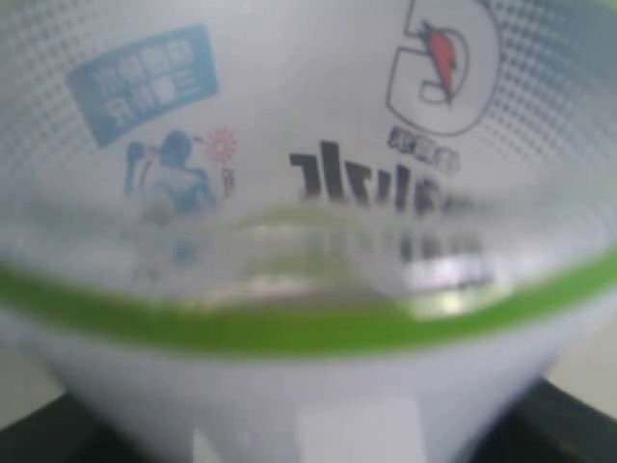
**Question:** Tell me the distance from the viewpoint to point column 605, row 315.
[A] 0.413 m [B] 0.170 m [C] 0.265 m [D] 0.109 m
**Answer:** [C] 0.265 m

